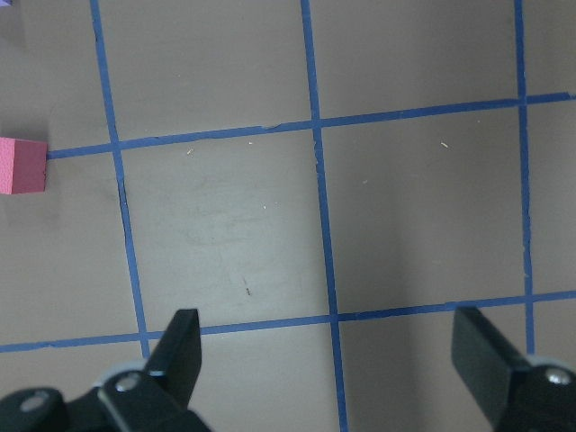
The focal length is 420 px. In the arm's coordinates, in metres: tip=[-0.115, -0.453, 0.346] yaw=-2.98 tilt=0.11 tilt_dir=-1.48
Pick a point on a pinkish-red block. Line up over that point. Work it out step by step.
Pinkish-red block: pixel (22, 157)
Where the gripper would land: (309, 217)
Error right in the image ≈ -0.315 m
Error up in the image ≈ 0.077 m
Image right, in the arm's axes = (cos(yaw), sin(yaw)) = (cos(-2.98), sin(-2.98)) = (-0.987, -0.161)
Image up, in the arm's axes = (-sin(yaw), cos(yaw)) = (0.161, -0.987)
Move = error right × image right + error up × image up = -0.315 × (-0.987, -0.161) + 0.077 × (0.161, -0.987) = (0.323, -0.025) m
Goal = tip + move = (-0.115, -0.453) + (0.323, -0.025) = (0.208, -0.478) m
Length of the move = √(0.323² + (-0.025)²) = 0.324 m
Lined up to begin with (within 0.02 m)? 0.324 ≥ 0.02, so no
